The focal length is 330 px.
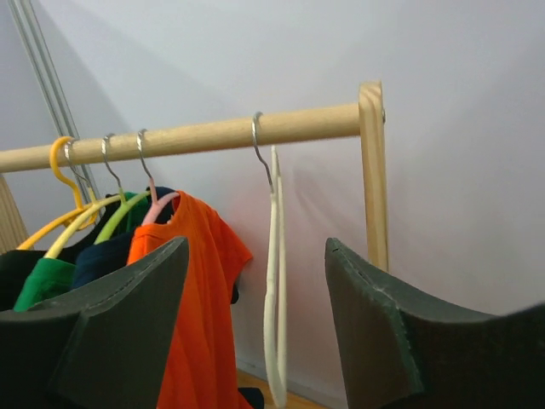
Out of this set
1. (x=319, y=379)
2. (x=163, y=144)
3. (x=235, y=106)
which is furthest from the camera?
(x=319, y=379)

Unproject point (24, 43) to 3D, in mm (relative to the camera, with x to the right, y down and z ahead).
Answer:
(-548, -353, 731)

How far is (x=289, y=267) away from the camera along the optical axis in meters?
0.597

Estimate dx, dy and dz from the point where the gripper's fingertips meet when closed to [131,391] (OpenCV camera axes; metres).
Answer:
(-0.031, 0.032, -0.060)

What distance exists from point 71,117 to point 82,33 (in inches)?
8.39

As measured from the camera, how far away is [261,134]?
28.9 centimetres

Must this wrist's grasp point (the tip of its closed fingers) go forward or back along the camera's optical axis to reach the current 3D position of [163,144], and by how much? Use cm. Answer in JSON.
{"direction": "forward", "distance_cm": 17.6}

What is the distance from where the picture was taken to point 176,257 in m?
0.131

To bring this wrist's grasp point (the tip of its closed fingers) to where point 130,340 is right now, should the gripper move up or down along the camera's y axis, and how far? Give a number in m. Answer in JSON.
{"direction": "down", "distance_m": 0.018}

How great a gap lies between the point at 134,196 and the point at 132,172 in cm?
36.8

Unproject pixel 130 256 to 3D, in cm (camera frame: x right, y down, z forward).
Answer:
(-12.2, 4.7, 28.9)

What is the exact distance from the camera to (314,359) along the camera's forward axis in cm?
64.4

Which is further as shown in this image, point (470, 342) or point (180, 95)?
point (180, 95)

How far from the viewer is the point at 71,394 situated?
67 mm

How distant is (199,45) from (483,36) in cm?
39.8

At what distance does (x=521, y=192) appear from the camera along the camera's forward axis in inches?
14.48

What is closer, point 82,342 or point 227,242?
point 82,342

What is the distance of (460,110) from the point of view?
0.372 meters

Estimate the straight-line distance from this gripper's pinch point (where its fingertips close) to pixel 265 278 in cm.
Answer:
50.8

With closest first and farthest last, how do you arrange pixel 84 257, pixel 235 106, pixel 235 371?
1. pixel 84 257
2. pixel 235 371
3. pixel 235 106

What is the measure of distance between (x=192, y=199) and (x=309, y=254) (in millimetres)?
218

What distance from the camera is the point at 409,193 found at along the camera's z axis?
437 mm

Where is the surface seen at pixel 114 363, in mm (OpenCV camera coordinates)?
(-38, 39, 79)

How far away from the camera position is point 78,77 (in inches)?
28.96

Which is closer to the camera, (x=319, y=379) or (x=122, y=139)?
(x=122, y=139)

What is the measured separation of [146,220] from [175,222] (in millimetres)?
47

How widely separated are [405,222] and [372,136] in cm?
23.9
